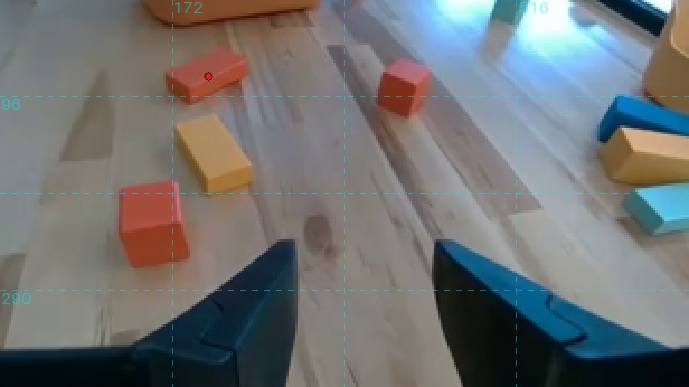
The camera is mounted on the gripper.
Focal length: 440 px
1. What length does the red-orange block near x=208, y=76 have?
6.6 cm
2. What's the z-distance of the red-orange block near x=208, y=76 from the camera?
33.9 cm
